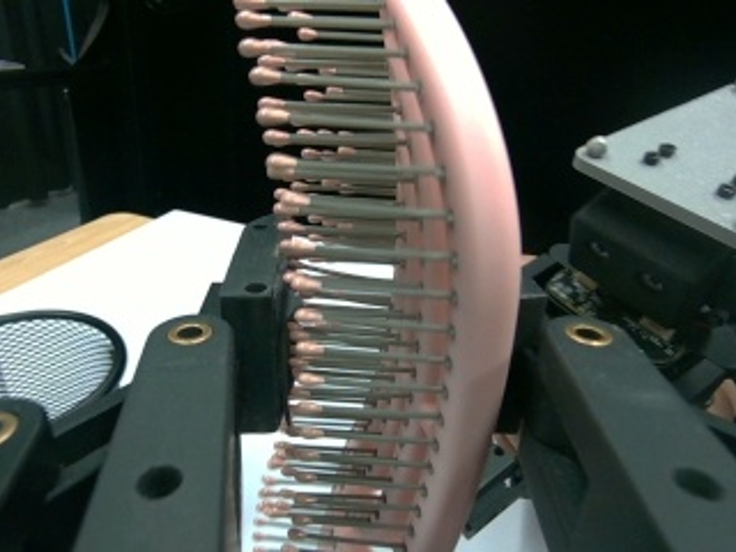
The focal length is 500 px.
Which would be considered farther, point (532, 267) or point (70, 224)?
point (70, 224)

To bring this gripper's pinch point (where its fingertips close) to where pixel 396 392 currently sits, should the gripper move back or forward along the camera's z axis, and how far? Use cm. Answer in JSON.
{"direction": "back", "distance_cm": 2.4}

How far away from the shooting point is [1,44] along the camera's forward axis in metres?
1.903

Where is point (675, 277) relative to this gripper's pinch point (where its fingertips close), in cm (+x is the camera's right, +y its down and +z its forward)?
(9.5, -0.2, 5.2)

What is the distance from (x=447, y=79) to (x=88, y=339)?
0.213m

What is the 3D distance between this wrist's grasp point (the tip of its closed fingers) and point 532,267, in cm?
11.1

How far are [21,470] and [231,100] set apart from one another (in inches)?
52.07

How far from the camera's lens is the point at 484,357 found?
77mm

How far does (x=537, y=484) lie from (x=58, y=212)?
8.557ft

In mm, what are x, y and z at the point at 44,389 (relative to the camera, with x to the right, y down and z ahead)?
(-161, 57, 235)

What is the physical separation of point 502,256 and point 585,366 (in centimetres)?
1.9

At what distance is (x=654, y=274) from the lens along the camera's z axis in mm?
169

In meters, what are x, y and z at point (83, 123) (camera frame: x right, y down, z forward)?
(-0.776, -0.418, 1.298)

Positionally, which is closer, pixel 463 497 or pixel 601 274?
pixel 463 497

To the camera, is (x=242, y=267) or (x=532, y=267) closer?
(x=242, y=267)

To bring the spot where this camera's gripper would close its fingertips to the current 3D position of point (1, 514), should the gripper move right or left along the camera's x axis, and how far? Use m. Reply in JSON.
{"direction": "left", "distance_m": 0.038}

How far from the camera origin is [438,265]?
0.082 metres

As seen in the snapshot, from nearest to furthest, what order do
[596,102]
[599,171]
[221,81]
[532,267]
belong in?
[599,171] → [532,267] → [596,102] → [221,81]

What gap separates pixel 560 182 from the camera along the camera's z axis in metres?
1.036

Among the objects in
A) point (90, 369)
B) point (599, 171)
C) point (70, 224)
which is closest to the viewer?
point (599, 171)

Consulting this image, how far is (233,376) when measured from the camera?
6.8 cm

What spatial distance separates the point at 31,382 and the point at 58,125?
249.8cm

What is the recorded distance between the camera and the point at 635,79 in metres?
0.914

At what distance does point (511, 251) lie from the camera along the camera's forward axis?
0.244 feet

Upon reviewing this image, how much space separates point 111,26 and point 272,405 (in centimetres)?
146.3

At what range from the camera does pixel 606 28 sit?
90.5 centimetres

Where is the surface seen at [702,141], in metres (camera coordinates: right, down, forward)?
(0.113, -0.046, 0.178)
